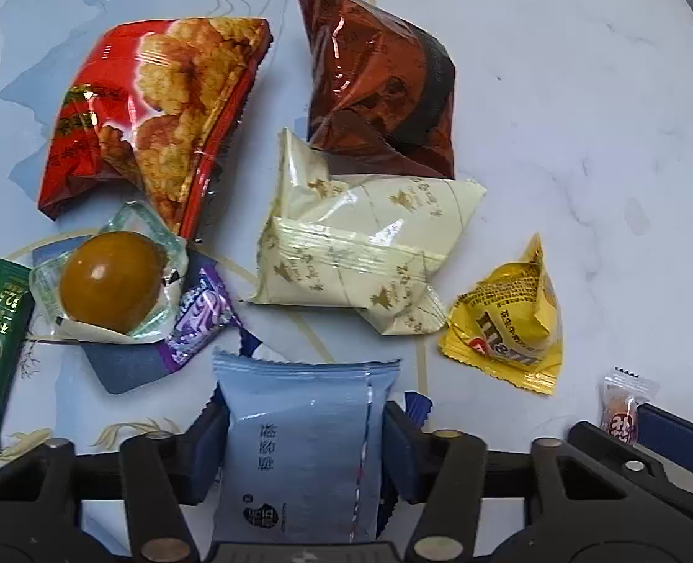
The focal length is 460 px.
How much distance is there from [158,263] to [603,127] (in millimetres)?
245

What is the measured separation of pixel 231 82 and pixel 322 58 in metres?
0.04

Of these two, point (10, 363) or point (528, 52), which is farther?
point (528, 52)

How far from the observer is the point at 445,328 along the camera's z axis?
0.627ft

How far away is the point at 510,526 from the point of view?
0.555ft

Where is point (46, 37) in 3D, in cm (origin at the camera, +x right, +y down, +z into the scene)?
(-18.4, -15.9, 22.0)

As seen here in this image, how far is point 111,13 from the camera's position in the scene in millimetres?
226

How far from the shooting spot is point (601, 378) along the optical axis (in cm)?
19.2

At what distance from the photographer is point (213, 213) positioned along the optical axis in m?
0.20

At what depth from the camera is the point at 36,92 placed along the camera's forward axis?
0.21m

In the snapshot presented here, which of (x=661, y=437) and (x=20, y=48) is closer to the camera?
(x=661, y=437)

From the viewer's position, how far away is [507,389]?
18.7 cm

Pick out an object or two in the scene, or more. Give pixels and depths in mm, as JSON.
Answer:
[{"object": "pale blue packet", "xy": [302, 447], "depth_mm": 129}]

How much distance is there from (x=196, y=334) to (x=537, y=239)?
14.4 centimetres

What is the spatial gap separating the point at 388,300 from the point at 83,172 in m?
0.13

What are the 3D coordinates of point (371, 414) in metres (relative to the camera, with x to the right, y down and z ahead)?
(0.008, 0.039, 0.134)

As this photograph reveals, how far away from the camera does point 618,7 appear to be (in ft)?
0.87

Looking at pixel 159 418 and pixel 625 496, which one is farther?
pixel 159 418
